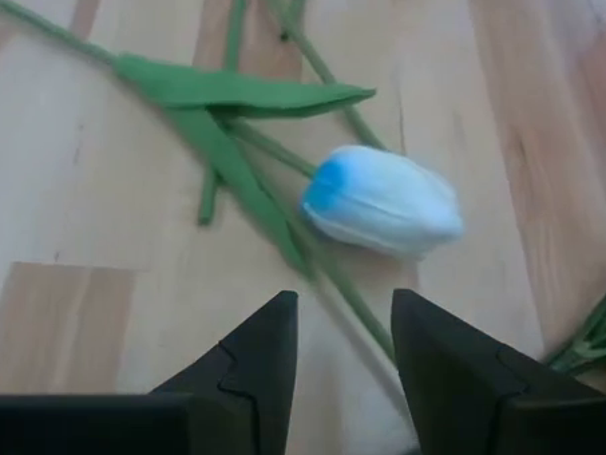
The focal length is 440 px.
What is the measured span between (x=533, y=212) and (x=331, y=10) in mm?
130

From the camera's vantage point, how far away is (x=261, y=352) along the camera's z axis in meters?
0.071

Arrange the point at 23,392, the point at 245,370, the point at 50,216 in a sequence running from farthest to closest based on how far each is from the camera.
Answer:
1. the point at 50,216
2. the point at 23,392
3. the point at 245,370

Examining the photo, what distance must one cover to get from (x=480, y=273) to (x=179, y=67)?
0.136m

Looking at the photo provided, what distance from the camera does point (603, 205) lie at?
180mm

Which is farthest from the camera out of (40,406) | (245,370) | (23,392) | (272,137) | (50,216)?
(272,137)

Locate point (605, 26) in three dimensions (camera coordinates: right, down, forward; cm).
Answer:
(16.5, -11.0, 23.6)

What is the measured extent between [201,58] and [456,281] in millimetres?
136

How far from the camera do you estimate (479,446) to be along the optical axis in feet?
0.210

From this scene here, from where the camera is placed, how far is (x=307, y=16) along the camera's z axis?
20.4cm

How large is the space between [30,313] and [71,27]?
0.121 m

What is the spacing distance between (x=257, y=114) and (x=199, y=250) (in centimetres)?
5.3

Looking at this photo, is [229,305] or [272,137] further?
[272,137]

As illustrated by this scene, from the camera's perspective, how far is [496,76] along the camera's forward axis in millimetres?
205

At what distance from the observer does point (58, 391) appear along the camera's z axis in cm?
12.1

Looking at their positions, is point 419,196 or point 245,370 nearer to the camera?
point 245,370

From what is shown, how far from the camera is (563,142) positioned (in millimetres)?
192

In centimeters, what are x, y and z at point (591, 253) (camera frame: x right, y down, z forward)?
(11.3, 1.0, 16.8)

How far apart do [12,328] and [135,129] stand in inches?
3.11

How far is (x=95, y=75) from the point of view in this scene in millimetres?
171

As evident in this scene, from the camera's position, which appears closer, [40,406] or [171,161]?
[40,406]

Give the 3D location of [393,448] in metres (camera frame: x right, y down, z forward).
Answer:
(0.027, 0.065, 0.127)

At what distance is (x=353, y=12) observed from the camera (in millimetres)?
209
